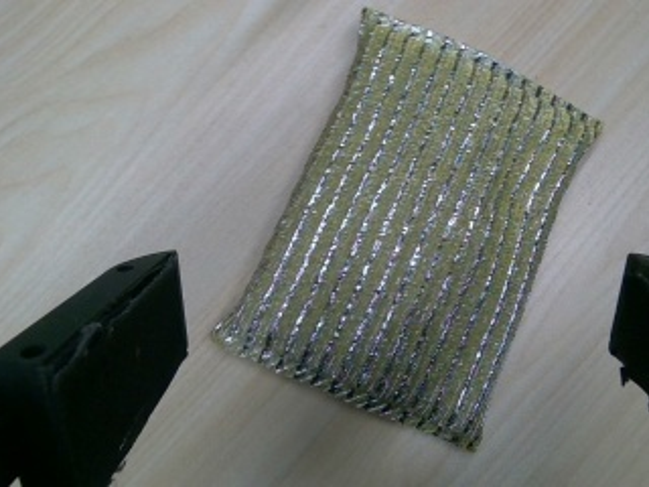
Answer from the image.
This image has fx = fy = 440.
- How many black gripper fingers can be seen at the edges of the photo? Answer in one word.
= Two
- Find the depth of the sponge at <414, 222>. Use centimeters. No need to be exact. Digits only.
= 15
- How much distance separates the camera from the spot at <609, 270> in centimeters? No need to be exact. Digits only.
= 16
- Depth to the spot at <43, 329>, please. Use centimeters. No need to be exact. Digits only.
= 6
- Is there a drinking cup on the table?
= No, there is no cup on the table.
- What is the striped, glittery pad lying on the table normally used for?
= Scrubbing dishes
